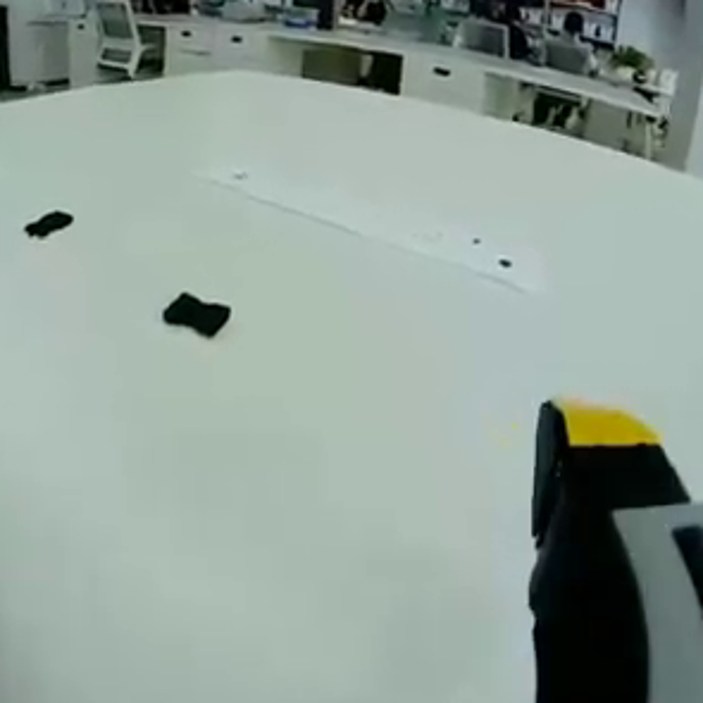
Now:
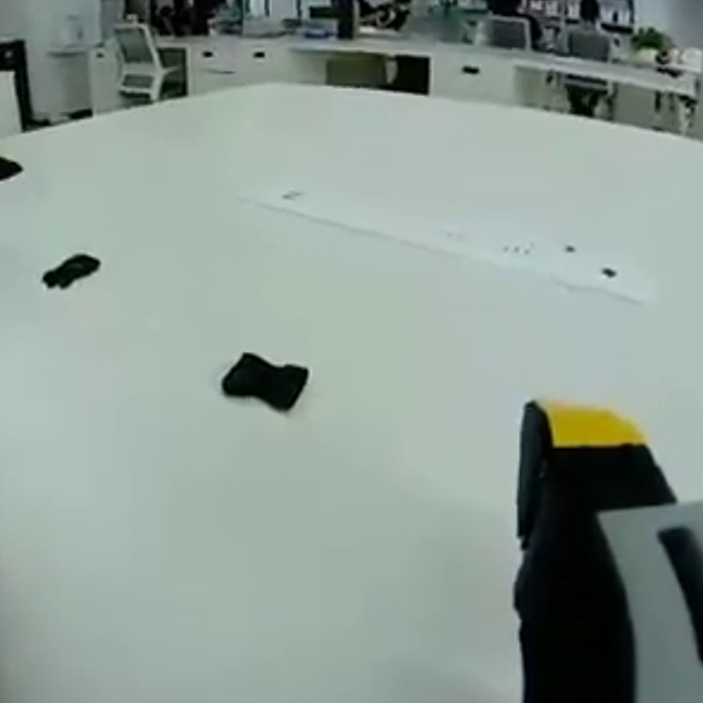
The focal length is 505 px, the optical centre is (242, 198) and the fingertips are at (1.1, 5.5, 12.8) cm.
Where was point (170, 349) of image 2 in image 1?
[127, 301]
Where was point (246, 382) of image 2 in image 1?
[181, 314]
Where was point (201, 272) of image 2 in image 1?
[158, 234]
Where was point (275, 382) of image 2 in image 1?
[203, 315]
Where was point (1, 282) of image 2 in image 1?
out of view
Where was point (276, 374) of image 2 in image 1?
[205, 310]
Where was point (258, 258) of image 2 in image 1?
[208, 226]
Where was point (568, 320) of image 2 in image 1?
[469, 306]
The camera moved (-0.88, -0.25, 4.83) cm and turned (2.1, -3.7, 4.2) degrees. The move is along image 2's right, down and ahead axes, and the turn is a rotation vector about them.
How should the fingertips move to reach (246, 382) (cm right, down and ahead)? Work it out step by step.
Same point in image 1: (181, 314)
Lens distortion: too large to triangulate
Depth by eye ≈ 17.9 cm
Right of the camera ≈ 0.2 cm
Down from the camera ≈ 6.9 cm
Offset = (right, down, depth) - fingertips = (0.2, 6.9, 17.9) - (1.1, 5.5, 12.8) = (-0.9, 1.4, 5.1) cm
Between the fingers? no
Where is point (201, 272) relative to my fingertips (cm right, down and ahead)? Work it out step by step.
Same point in image 1: (158, 234)
Lens distortion: small
Without the rotation = (158, 234) rotated by (-2.1, 3.7, -4.2) degrees = (194, 257)
Parallax in y = 257 - 272 = -15 px
Pixels from centre = 257 - 198 = 59 px
Depth = (focal length · move down - pixels from centre · move ahead) / parallax = (505 · (-0.25) - 59 · 4.83) / (-15) = (-126.25 - 284.97) / (-15) = -411.22 / (-15) = 27.4 cm
Right of the camera = (x - centre x) · depth / focal length = (201 - 242) · 27.4 / 505 = -2.2 cm
Down from the camera = (y - centre y) · depth / focal length = (272 - 198) · 27.4 / 505 = 4.0 cm
Offset = (right, down, depth) - fingertips = (-2.2, 4.0, 27.4) - (1.1, 5.5, 12.8) = (-3.3, -1.5, 14.6) cm
Between the fingers? no
